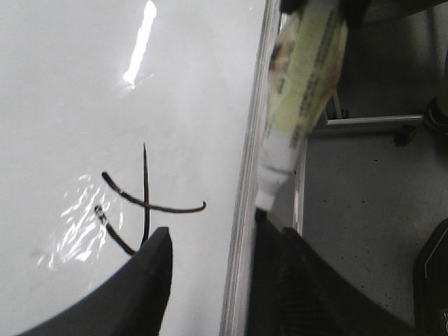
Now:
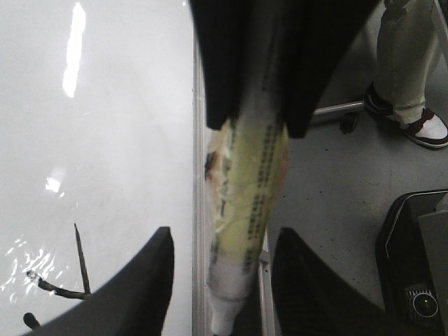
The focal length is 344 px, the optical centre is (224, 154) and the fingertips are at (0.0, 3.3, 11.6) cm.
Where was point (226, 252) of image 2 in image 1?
[278, 125]
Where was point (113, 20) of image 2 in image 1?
out of view
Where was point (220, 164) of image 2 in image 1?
[285, 50]
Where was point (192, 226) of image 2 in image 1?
[240, 173]
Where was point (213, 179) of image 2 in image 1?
[276, 67]
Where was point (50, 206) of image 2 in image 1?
[126, 124]
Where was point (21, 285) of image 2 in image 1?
[95, 182]
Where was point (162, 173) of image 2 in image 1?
[220, 120]
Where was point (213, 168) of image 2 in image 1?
[278, 56]
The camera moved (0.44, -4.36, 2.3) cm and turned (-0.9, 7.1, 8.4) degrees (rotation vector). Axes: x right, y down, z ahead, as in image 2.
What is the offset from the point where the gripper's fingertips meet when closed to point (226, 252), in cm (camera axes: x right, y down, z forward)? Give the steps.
In image 1: (278, 125)
Lens distortion: small
Corrected for the turn = (278, 125) rotated by (0.9, -7.1, -8.4) degrees = (230, 115)
Shift in y = 115 - 252 = -137 px
Pixels from centre = 115 - 154 = -39 px
Depth = (focal length * move down - pixels from centre * move ahead) / shift = (344 * (-4.36) - (-39) * 2.3) / (-137) = (-1499.84 - (-89.7)) / (-137) = -1410.14 / (-137) = 10.3 cm
Right of the camera = (x - centre x) * depth / focal length = (226 - 224) * 10.3 / 344 = 0.1 cm
Down from the camera = (y - centre y) * depth / focal length = (252 - 154) * 10.3 / 344 = 2.9 cm
From the fingertips = (right, down, depth) - fingertips = (0.1, 2.9, 10.3) - (0.0, 3.3, 11.6) = (0.1, -0.4, -1.3) cm
Between the fingers? yes
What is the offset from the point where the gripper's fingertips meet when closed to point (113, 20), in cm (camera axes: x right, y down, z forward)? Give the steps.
In image 1: out of view, so can't triangulate
Depth by eye ~ 28.5 cm
Right of the camera ~ -9.1 cm
Down from the camera ~ -10.9 cm
From the fingertips = (right, down, depth) - fingertips = (-9.1, -10.9, 28.5) - (0.0, 3.3, 11.6) = (-9.1, -14.2, 16.9) cm
Between the fingers? no
